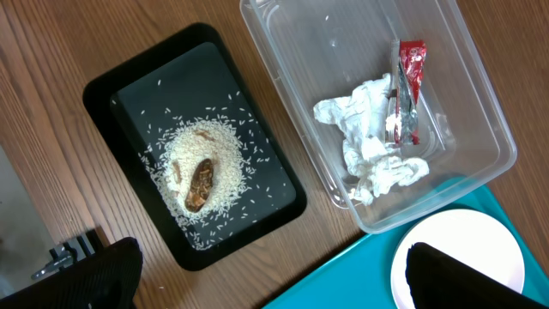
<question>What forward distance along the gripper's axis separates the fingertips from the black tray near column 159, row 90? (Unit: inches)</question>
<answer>11.7 in.</answer>
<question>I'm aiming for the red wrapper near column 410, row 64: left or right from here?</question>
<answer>Right.</answer>
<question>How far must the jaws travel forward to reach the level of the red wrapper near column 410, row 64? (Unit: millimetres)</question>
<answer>279 mm.</answer>
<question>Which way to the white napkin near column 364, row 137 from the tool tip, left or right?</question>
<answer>Right.</answer>
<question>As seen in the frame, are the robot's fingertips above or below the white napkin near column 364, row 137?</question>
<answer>Below.</answer>
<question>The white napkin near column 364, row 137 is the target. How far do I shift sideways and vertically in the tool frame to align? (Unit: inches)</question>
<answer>4.3 in to the right, 2.2 in down.</answer>
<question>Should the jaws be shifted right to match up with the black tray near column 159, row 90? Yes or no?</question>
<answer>No.</answer>
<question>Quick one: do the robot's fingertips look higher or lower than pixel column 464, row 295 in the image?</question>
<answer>Higher.</answer>
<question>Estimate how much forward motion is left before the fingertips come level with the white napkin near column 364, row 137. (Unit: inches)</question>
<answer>9.5 in.</answer>
